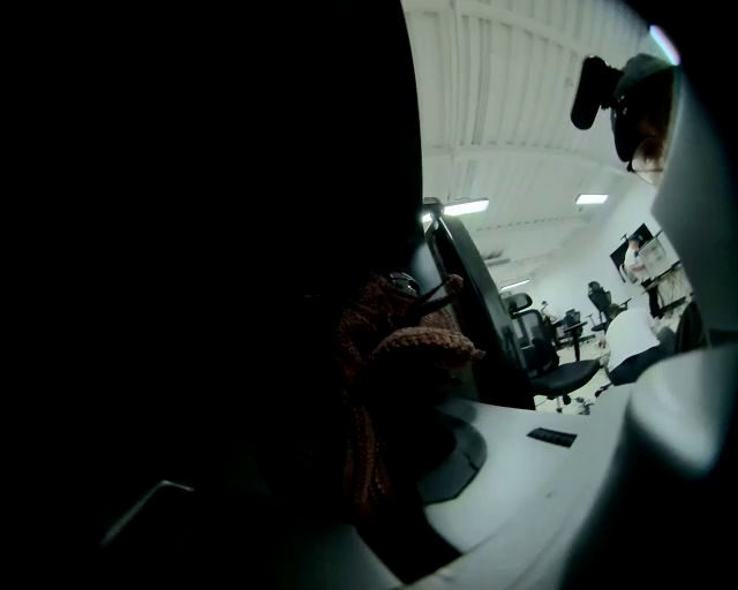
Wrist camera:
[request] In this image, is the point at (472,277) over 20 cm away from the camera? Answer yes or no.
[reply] no
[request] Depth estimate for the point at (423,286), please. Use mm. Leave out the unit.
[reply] 148
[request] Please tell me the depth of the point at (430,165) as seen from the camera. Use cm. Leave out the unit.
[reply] 167.0
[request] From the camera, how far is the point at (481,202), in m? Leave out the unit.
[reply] 1.759
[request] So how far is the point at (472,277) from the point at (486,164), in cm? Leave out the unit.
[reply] 255.8
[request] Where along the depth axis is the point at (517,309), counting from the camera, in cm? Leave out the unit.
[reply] 127.9
